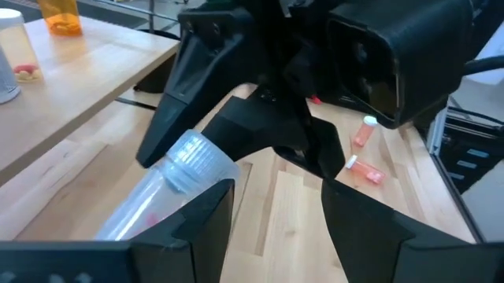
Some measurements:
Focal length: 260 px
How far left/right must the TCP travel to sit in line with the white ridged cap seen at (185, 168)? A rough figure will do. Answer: 4 cm left
